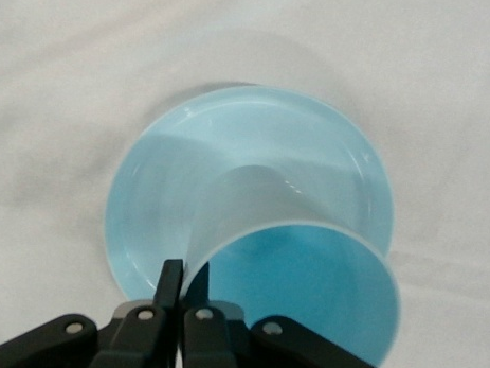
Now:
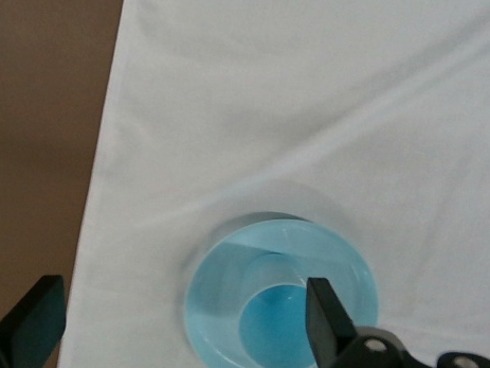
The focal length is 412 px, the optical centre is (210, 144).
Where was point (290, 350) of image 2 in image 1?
[266, 287]
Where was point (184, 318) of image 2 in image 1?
[112, 247]
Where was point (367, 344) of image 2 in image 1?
on the gripper
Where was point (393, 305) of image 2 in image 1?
[412, 228]
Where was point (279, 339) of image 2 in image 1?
[250, 273]
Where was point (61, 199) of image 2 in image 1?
out of view
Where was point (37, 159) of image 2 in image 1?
out of view
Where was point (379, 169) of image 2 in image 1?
[405, 20]
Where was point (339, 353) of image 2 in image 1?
on the gripper
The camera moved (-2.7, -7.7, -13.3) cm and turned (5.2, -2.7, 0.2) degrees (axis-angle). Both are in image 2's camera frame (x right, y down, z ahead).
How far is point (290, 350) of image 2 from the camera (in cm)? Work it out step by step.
Same point in image 1: (266, 287)
Lens distortion: small
Corrected for the turn = (266, 287) rotated by (-5.2, 2.7, -0.2) degrees = (289, 331)
Parallax in y = 331 − 350 = -19 px
Pixels from centre = 331 − 144 = 187 px
Depth = (focal length × move down − pixels from centre × move ahead) ÷ parallax = (412 × (-7.7) − 187 × (-13.3)) ÷ (-19) = (-3172.4 − (-2487.1)) ÷ (-19) = -685.3 ÷ (-19) = 36.1 cm
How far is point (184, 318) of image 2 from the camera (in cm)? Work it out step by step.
Same point in image 1: (112, 247)
Lens distortion: small
Corrected for the turn = (112, 247) rotated by (-5.2, 2.7, -0.2) degrees = (130, 287)
Parallax in x = 130 − 184 = -54 px
Pixels from centre = 130 − 210 = -80 px
Depth = (focal length × move right − pixels from centre × move ahead) ÷ parallax = (412 × (-2.7) − (-80) × (-13.3)) ÷ (-54) = (-1112.4 − 1064) ÷ (-54) = -2176.4 ÷ (-54) = 40.3 cm
